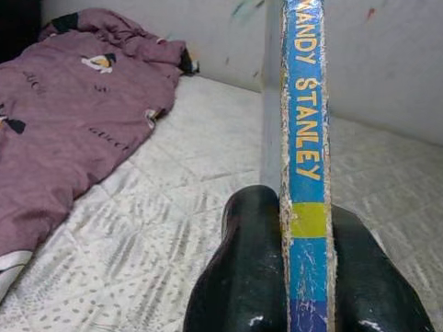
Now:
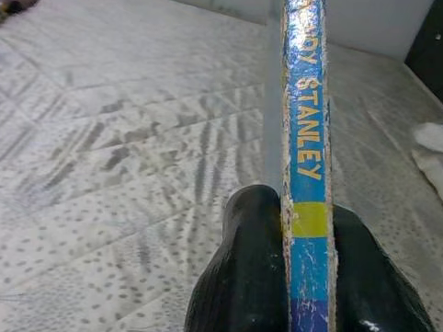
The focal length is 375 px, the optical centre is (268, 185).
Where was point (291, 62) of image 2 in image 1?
moved
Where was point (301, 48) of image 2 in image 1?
moved
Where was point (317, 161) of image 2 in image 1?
moved
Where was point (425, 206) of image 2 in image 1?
out of view
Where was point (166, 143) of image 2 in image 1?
hidden
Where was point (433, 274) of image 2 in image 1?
out of view
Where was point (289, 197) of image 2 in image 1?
moved
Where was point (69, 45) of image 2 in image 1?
[212, 152]
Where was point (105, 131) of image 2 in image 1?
hidden
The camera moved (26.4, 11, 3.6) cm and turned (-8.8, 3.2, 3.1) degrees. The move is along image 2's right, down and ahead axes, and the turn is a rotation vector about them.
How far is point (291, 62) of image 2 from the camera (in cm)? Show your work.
Same point in image 1: it moved, so can't triangulate
Estimated depth ≈ 8.3 cm
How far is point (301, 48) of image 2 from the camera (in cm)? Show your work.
Same point in image 1: it moved, so can't triangulate
Estimated depth ≈ 8.5 cm
